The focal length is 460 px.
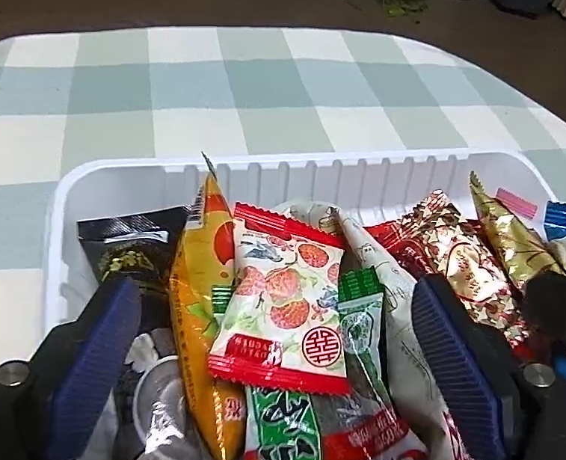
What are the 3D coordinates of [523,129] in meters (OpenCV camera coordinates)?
(0.201, -0.078, 0.341)

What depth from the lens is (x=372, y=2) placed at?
1.483 m

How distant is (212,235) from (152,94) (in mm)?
160

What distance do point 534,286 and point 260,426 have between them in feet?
0.345

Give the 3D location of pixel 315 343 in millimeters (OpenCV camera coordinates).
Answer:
(11, 37, 147)

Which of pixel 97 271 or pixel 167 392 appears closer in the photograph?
pixel 167 392

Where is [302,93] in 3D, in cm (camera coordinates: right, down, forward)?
(1.4, -9.4, 30.8)

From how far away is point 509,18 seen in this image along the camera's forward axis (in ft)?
5.657

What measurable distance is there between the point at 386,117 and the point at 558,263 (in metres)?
0.169

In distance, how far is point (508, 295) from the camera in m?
0.169

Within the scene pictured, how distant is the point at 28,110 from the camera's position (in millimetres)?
248

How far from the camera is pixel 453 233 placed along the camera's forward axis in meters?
0.184

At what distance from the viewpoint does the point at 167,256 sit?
7.04 inches

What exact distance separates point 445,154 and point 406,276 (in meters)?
0.120

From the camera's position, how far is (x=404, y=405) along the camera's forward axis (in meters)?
0.143

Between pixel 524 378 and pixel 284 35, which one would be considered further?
pixel 284 35

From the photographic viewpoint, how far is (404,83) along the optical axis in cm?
34.2

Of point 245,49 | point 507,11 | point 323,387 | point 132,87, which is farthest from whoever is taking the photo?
point 507,11

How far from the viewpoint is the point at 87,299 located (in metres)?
0.182

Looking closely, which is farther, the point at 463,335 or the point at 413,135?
the point at 413,135

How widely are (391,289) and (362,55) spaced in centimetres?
25.5

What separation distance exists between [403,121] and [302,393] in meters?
0.229

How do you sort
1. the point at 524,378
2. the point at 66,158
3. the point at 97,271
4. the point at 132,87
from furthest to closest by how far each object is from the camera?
the point at 132,87, the point at 66,158, the point at 97,271, the point at 524,378
